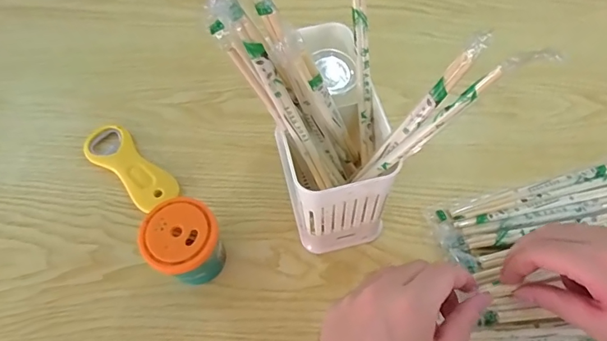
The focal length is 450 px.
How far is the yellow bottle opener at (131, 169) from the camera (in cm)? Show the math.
Edges: (94, 131), (163, 201)
Actual size ~ 10.0 cm
Apparent size = sqrt((163 - 94)**2 + (201 - 131)**2) = 98 px
Distance from the camera = focal length * actual size / apparent size = 450 * 10.0 / 98 = 45.9 cm
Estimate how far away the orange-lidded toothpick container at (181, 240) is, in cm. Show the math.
Edges: (138, 248), (224, 248)
Actual size ~ 7.2 cm
Apparent size = 224 - 138 = 86 px
Distance from the camera = focal length * actual size / apparent size = 450 * 7.2 / 86 = 37.7 cm
